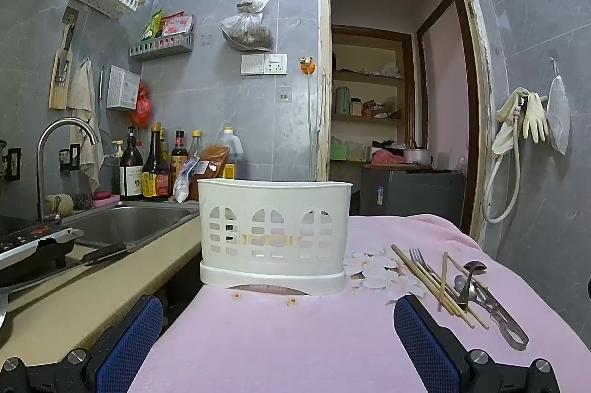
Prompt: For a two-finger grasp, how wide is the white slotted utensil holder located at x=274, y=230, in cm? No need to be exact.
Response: 12 centimetres

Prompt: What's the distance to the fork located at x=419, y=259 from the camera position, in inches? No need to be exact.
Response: 17 inches

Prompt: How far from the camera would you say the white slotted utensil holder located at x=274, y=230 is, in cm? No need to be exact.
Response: 30 centimetres

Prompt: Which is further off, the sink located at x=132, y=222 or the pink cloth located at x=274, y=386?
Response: the sink

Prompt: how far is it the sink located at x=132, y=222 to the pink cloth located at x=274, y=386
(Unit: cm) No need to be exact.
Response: 78 centimetres

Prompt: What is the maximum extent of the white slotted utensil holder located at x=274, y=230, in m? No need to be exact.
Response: 0.18 metres

